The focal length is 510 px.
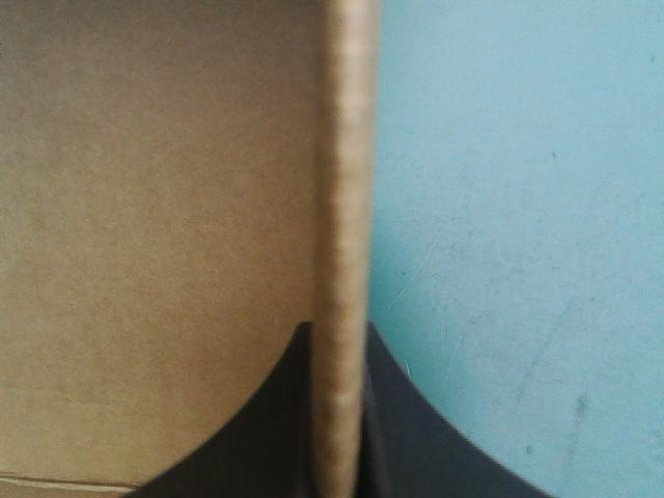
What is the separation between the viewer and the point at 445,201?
0.318m

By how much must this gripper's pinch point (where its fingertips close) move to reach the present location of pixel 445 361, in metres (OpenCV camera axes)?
(0.065, 0.047, 0.176)

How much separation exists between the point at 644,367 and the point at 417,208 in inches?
5.99

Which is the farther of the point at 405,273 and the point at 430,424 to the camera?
the point at 405,273

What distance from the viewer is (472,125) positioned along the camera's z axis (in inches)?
12.83

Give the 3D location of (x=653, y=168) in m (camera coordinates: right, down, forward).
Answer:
(0.190, -0.033, 0.306)

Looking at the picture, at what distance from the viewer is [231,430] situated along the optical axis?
7.6cm

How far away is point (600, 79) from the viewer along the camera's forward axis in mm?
321

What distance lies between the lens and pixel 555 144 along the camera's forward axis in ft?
1.038

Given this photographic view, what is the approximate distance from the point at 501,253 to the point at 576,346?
6.5cm

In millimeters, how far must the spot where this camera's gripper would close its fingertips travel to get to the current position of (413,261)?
197

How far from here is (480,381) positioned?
0.963 feet

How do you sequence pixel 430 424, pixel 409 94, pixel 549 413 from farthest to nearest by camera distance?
pixel 409 94 > pixel 549 413 > pixel 430 424

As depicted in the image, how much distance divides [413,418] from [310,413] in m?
0.016

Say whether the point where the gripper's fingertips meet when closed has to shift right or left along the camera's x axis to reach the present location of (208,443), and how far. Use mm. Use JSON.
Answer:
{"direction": "left", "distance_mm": 18}

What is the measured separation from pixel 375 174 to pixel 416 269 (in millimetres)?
65

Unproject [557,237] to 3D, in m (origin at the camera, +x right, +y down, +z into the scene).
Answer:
(0.134, 0.007, 0.305)

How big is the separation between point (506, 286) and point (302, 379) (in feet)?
0.780

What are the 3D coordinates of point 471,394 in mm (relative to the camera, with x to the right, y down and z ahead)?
(80, 96, 293)

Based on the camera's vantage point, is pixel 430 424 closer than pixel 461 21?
Yes

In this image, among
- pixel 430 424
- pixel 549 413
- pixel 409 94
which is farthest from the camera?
pixel 409 94

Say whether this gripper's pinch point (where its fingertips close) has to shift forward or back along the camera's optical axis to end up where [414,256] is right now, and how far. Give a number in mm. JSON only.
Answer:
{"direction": "forward", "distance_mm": 191}

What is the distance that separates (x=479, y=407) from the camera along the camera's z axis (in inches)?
11.45

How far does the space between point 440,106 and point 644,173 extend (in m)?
0.126

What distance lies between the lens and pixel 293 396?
0.085 m

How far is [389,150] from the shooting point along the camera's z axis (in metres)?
0.330
